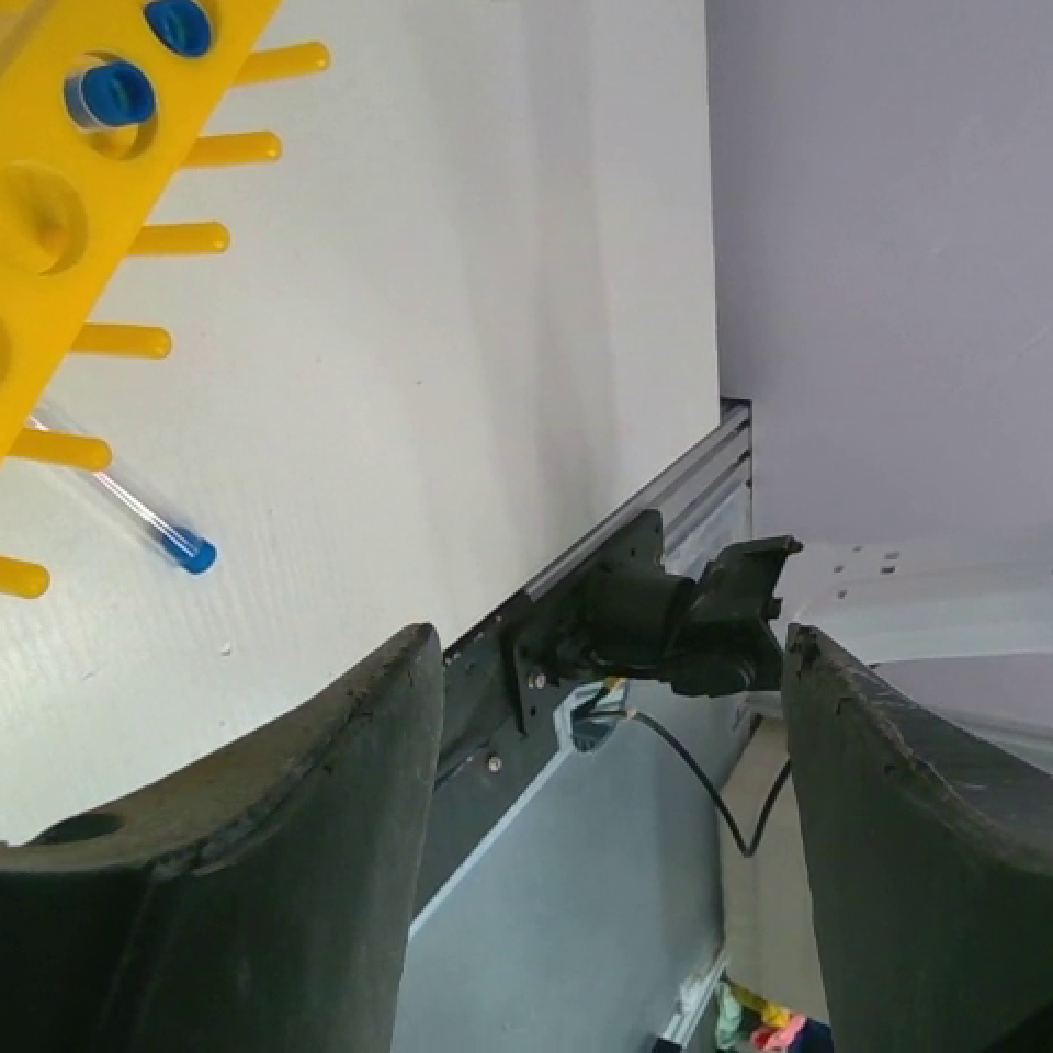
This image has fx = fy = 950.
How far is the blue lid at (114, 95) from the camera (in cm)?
20.4
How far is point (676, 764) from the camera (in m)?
0.803
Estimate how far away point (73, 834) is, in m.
0.071
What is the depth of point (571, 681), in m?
0.595
